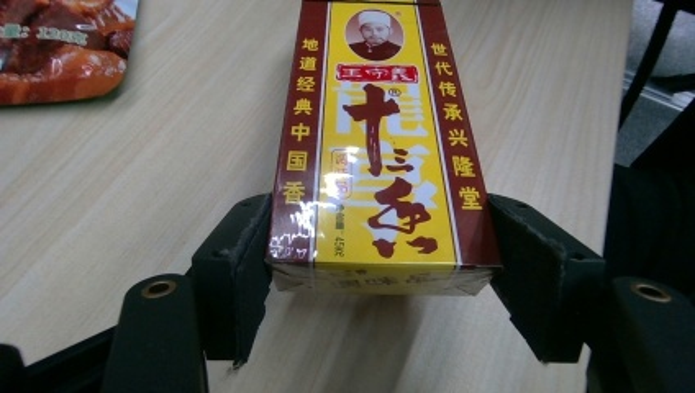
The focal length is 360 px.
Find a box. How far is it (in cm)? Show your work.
Pixel: (382, 140)
Edge pixels: (279, 147), (476, 147)
Size in the image = 476 - 279 = 197 px
Actual size: about 5.0 cm
Depth = focal length * actual size / size in the image = 360 * 5.0 / 197 = 9.1 cm
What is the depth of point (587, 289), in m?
0.062
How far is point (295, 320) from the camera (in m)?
0.121
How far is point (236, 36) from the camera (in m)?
0.177
